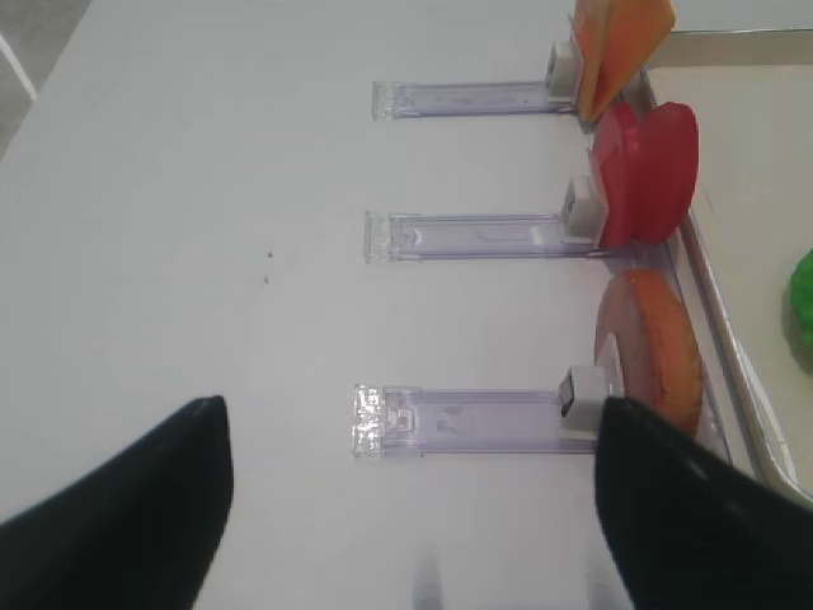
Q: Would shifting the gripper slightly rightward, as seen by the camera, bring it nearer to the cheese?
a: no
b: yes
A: b
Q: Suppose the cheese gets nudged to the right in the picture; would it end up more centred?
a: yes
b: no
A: b
